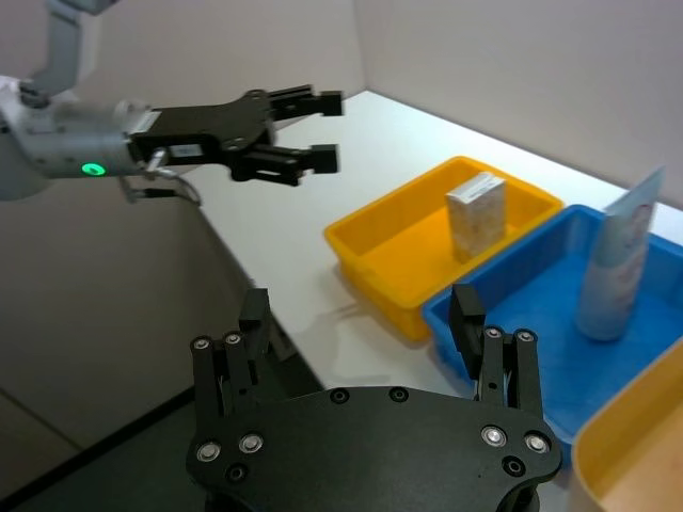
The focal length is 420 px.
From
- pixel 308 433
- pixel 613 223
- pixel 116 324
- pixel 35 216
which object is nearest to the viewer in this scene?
pixel 308 433

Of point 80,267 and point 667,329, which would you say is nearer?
point 667,329

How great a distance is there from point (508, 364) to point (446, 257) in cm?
42.4

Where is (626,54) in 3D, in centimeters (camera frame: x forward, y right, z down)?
(49.5, 33.8, -23.8)

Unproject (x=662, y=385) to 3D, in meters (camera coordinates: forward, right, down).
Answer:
(0.326, 0.250, 0.103)

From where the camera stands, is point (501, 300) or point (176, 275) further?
point (176, 275)

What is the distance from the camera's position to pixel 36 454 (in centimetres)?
111.5

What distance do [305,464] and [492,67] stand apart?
0.71m

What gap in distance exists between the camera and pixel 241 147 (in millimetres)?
312

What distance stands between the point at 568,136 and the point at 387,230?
0.31 metres

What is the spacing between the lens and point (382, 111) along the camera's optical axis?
934mm

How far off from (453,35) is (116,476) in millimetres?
1332

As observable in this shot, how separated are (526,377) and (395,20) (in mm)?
815

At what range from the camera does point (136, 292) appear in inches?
39.72

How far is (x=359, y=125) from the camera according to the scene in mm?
920

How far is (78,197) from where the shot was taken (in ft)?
2.75

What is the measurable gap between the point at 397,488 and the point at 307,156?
264 millimetres

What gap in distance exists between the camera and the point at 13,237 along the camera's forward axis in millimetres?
820

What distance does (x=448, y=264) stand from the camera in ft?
1.83

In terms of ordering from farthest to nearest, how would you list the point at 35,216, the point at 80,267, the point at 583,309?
the point at 80,267 > the point at 35,216 > the point at 583,309

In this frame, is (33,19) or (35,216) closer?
(33,19)

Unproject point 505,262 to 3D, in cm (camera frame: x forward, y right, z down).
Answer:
(46.4, 17.9, 0.9)

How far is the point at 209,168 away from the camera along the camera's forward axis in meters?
0.94
